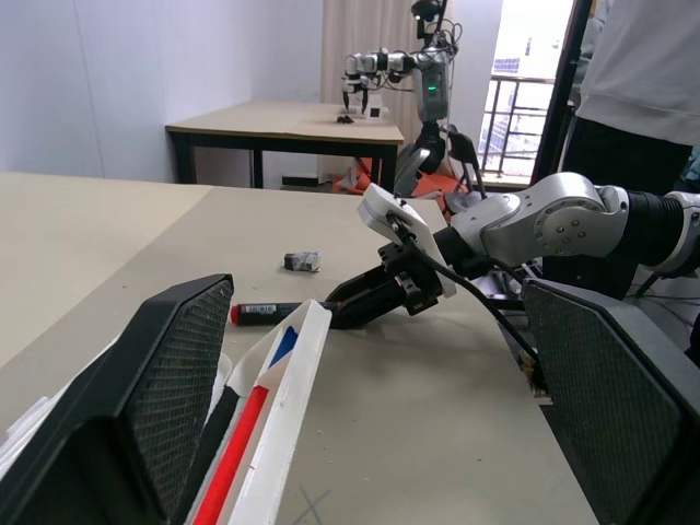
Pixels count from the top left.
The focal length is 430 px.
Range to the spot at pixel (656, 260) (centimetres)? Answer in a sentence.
From the viewpoint of this photo, the spot at pixel (656, 260) is 33.6 cm away.
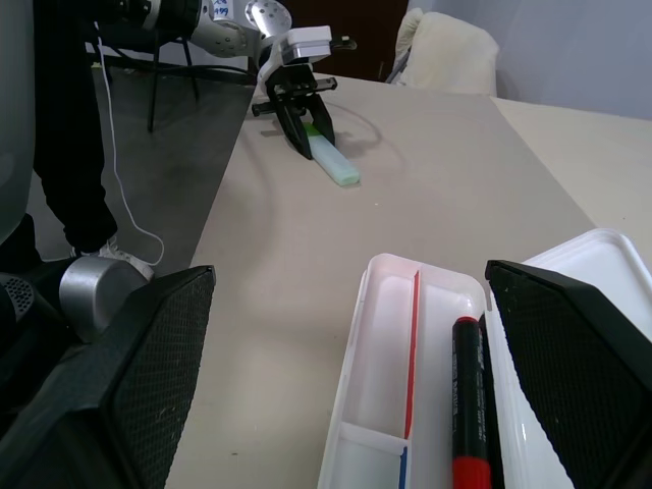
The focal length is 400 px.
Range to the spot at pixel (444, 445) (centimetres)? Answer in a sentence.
From the viewpoint of this photo, the spot at pixel (444, 445) is 21.5 cm away.
